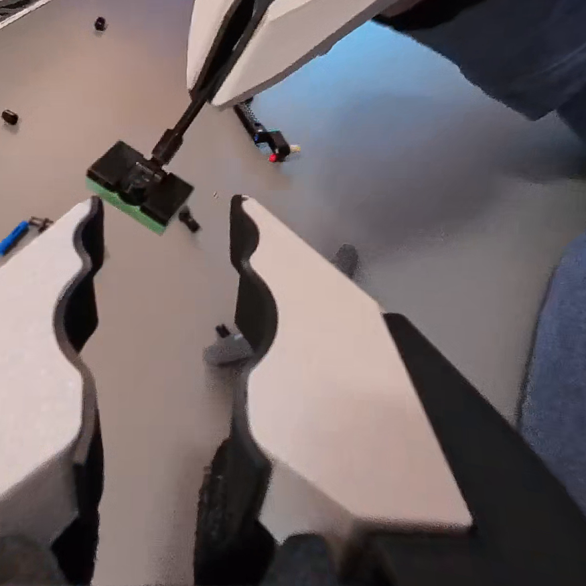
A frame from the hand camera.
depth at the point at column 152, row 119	34.7 centimeters.
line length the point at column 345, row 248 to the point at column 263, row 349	22.0 centimeters.
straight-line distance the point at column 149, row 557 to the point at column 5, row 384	15.6 centimeters.
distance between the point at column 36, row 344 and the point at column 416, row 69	44.3 centimeters.
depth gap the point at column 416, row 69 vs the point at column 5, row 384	38.5 centimeters.
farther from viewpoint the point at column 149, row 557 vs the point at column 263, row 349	The point at column 149, row 557.
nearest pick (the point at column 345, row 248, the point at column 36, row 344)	The point at column 36, row 344.
